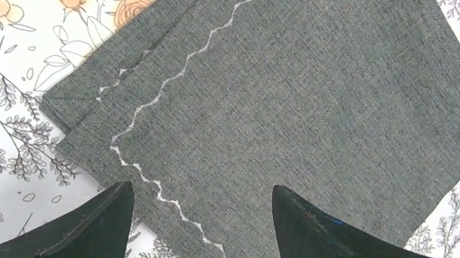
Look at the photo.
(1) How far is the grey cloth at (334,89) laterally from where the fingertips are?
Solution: 3.7in to the right.
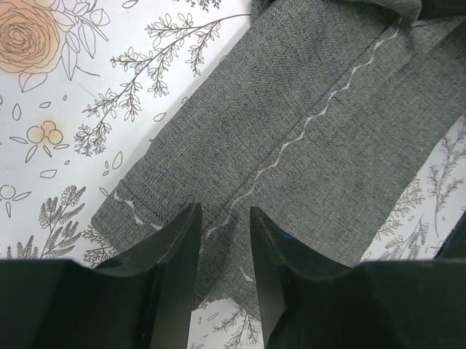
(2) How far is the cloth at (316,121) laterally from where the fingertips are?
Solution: 2.3in to the right.
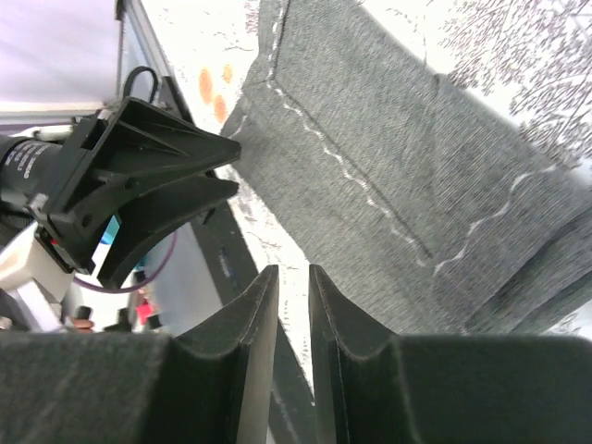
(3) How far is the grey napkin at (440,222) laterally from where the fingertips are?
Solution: 3.0in to the right.
